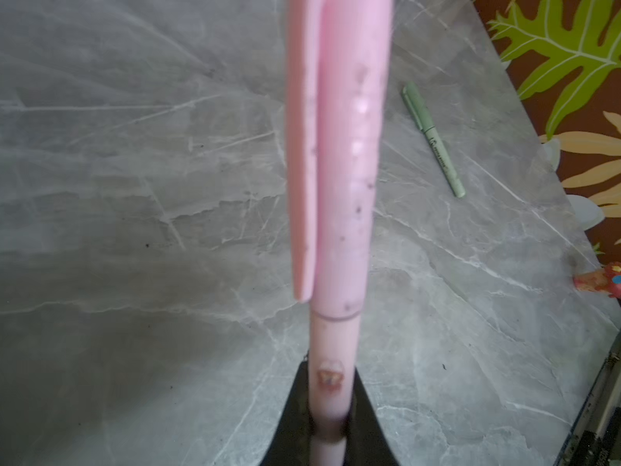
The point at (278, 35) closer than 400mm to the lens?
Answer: Yes
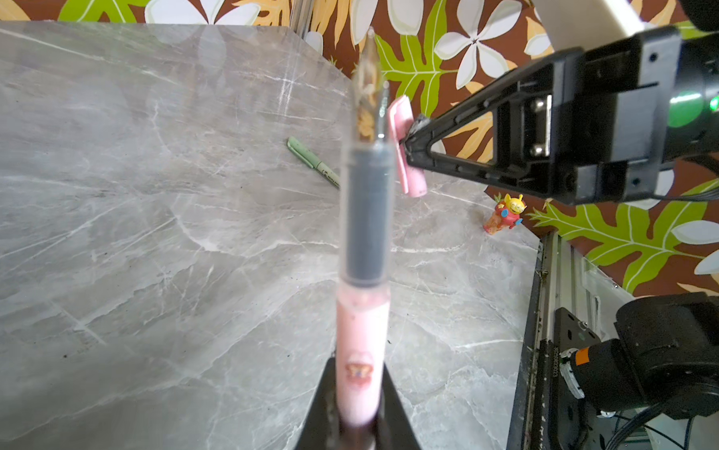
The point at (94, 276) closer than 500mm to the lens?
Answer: Yes
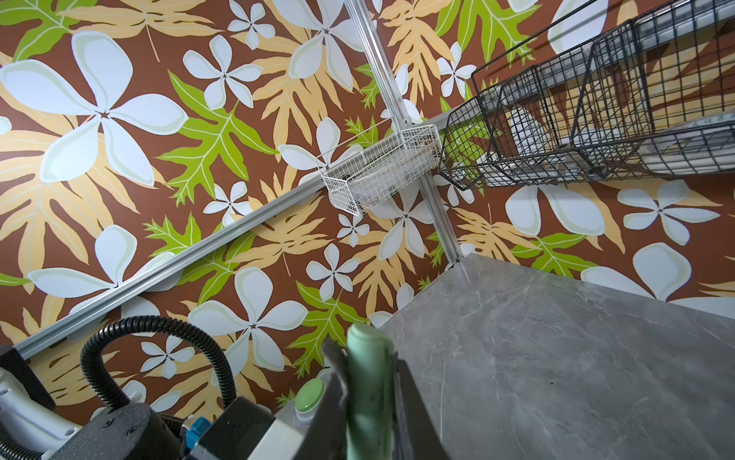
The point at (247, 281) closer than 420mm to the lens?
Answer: No
